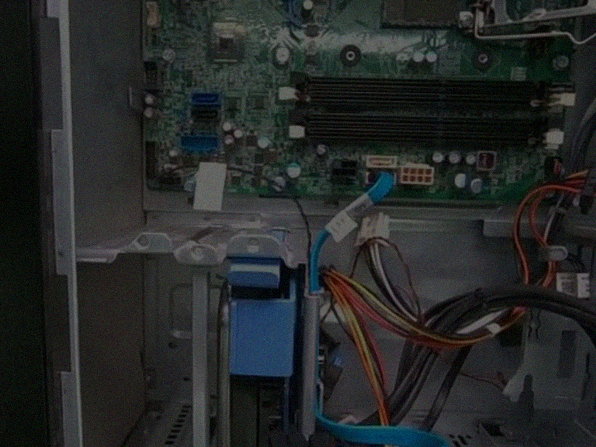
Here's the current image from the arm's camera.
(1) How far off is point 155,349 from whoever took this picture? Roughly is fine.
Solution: 32 centimetres
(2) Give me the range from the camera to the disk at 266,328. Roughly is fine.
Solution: 16 centimetres
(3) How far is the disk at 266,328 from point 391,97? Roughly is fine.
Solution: 18 centimetres
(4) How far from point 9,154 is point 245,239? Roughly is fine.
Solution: 7 centimetres
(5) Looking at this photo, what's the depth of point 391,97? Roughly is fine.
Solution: 29 centimetres
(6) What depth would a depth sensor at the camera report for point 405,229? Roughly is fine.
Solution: 31 centimetres
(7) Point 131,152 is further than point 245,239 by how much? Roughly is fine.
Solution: 12 centimetres
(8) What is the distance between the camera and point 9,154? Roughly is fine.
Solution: 14 centimetres
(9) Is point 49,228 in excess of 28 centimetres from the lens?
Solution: No
